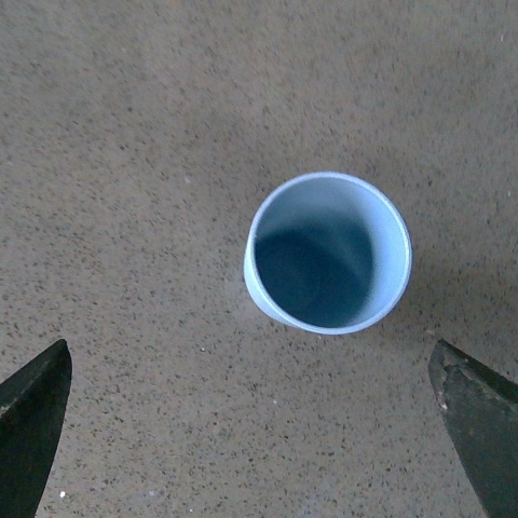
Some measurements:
Query: How should I move, left or right, to get my gripper in line with the blue cup at (327,253)? Reply in plain English.
Result: The blue cup at (327,253)? right.
Query: Does the TCP fall short of the blue cup at (327,253) after 430 millimetres along its heading? Return a boolean.
Result: false
